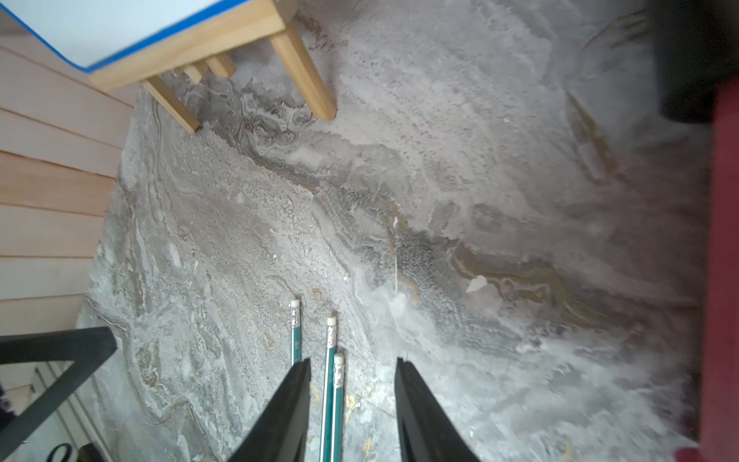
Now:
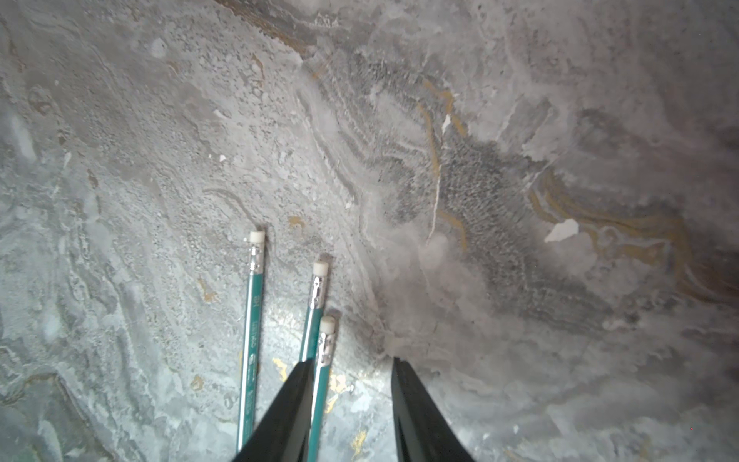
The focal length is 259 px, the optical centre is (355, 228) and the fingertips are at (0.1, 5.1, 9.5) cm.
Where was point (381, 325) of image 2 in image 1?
[372, 357]
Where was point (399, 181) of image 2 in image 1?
[373, 261]
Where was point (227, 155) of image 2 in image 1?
[277, 254]
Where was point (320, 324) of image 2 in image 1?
[334, 358]
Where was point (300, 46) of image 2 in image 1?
[311, 187]
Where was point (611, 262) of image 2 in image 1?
[513, 303]
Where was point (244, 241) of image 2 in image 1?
[289, 306]
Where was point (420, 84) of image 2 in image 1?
[378, 201]
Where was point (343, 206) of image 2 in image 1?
[342, 279]
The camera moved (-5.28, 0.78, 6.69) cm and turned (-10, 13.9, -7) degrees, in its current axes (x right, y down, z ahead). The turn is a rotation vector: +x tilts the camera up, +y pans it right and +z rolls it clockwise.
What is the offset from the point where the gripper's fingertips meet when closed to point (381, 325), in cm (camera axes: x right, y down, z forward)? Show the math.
In image 1: (372, 357)
Lens distortion: small
With the camera's turn undone = (372, 357) rotated by (10, -13.9, 7) degrees = (297, 304)
Shift in x = 297 - 381 = -84 px
Pixels from centre = 297 - 355 = -58 px
Depth = (focal length × move right - pixels from centre × move ahead) / shift = (259 × (-5.28) - (-58) × 6.69) / (-84) = (-1367.52 - (-388.02)) / (-84) = -979.5 / (-84) = 11.7 cm
Right of the camera ≈ 1.2 cm
Down from the camera ≈ 4.1 cm
Offset = (right, down, depth) - fingertips = (1.2, 4.1, 11.7) - (0.1, 5.1, 9.5) = (1.1, -1.0, 2.2) cm
Between the fingers? no
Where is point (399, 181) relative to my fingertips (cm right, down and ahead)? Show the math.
In image 1: (373, 261)
Lens distortion: small
With the camera's turn undone = (373, 261) rotated by (10, -13.9, 7) degrees = (308, 214)
Shift in x = 308 - 399 = -91 px
Pixels from centre = 308 - 355 = -47 px
Depth = (focal length × move right - pixels from centre × move ahead) / shift = (259 × (-5.28) - (-47) × 6.69) / (-91) = (-1367.52 - (-314.43)) / (-91) = -1053.09 / (-91) = 11.6 cm
Right of the camera ≈ 2.0 cm
Down from the camera ≈ -1.9 cm
Offset = (right, down, depth) - fingertips = (2.0, -1.9, 11.6) - (0.1, 5.1, 9.5) = (1.9, -7.0, 2.1) cm
Between the fingers? no
